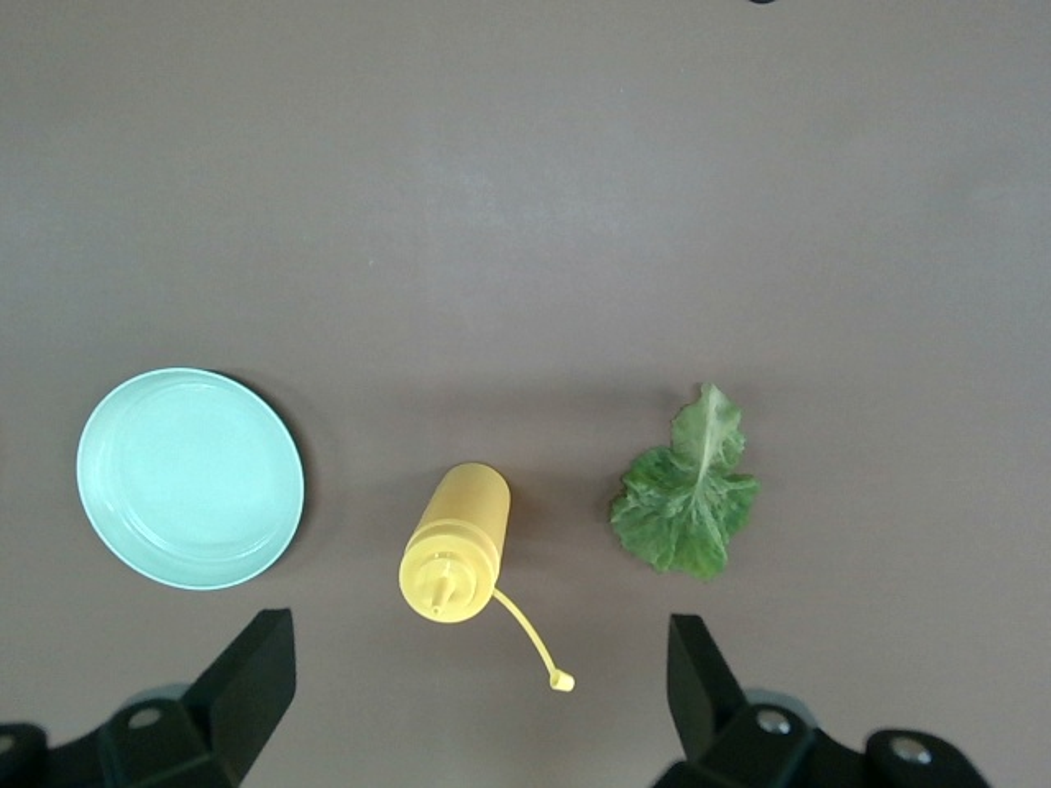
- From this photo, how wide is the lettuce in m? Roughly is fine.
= 0.14
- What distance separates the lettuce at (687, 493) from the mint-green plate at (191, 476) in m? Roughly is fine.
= 0.44
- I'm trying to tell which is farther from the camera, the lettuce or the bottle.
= lettuce
